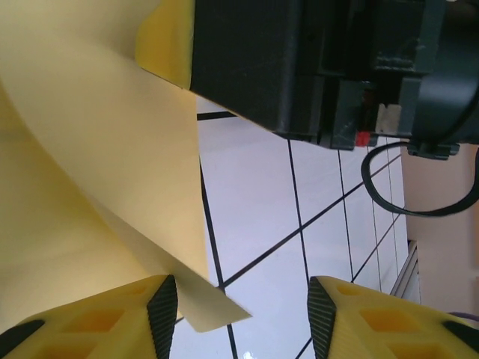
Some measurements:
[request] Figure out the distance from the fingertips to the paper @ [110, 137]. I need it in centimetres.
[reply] approx. 8.4 centimetres
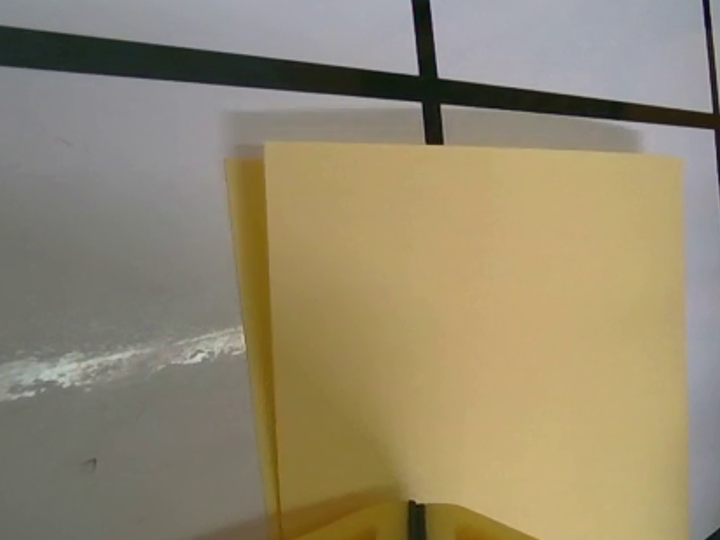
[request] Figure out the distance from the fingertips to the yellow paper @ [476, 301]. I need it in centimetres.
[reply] approx. 3.5 centimetres
